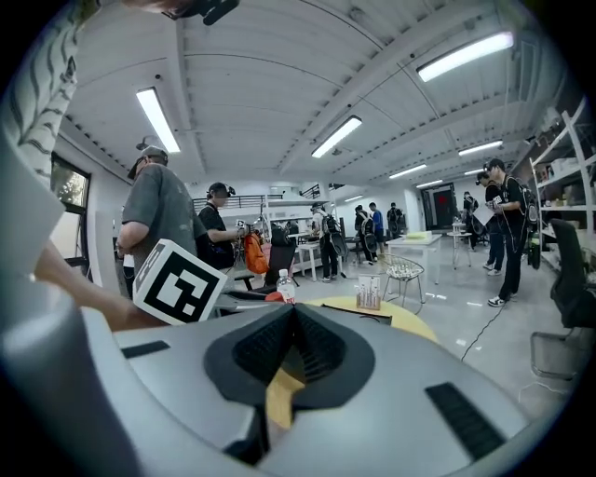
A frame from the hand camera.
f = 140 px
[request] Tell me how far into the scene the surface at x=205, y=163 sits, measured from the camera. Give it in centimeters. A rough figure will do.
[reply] 268 centimeters
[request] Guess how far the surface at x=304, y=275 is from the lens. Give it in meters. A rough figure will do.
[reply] 3.23 meters
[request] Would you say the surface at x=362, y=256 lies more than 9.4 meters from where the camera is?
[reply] no
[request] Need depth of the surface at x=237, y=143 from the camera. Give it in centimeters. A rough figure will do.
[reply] 232 centimeters
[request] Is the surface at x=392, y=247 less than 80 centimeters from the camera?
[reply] no
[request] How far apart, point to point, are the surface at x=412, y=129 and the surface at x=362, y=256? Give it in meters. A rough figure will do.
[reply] 3.51 meters
